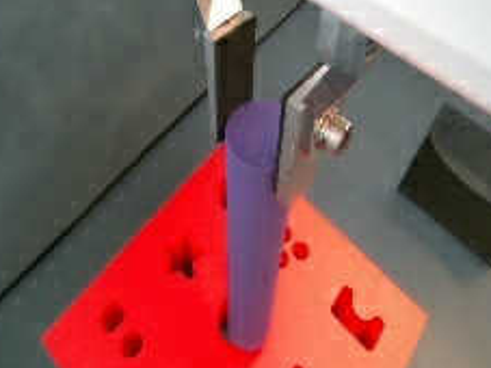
How long do you think the purple rod located at (x=256, y=219) is? (Unit: inches) Number only.
6
Let me know the depth of the purple rod located at (x=256, y=219). (Unit: inches) Number only.
7
